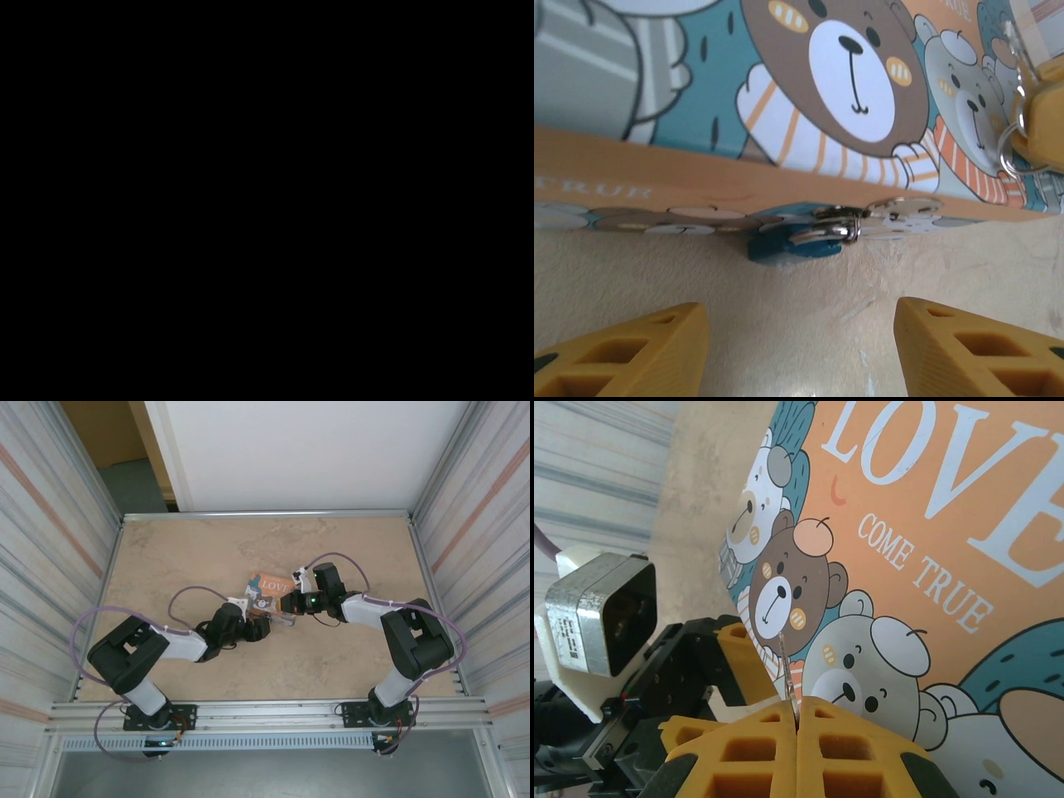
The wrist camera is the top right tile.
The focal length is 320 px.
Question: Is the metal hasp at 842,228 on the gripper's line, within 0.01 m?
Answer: no

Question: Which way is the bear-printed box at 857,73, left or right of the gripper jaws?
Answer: From what I can see, right.

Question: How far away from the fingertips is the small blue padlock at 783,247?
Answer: Approximately 2.0 cm.

